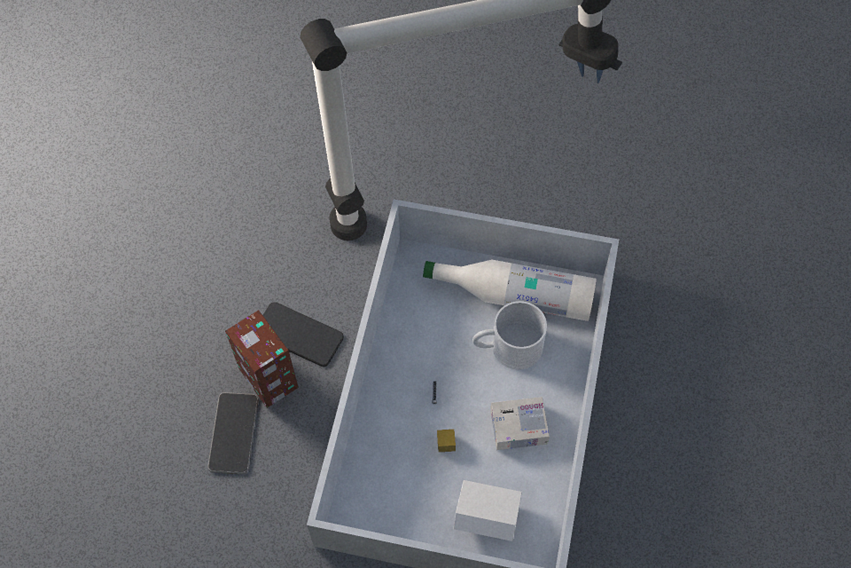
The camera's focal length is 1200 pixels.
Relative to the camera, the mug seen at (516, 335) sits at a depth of 2.1 meters.
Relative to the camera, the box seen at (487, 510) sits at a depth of 1.9 meters.
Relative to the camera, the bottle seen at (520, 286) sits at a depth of 2.1 meters.
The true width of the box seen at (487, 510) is 0.1 meters.
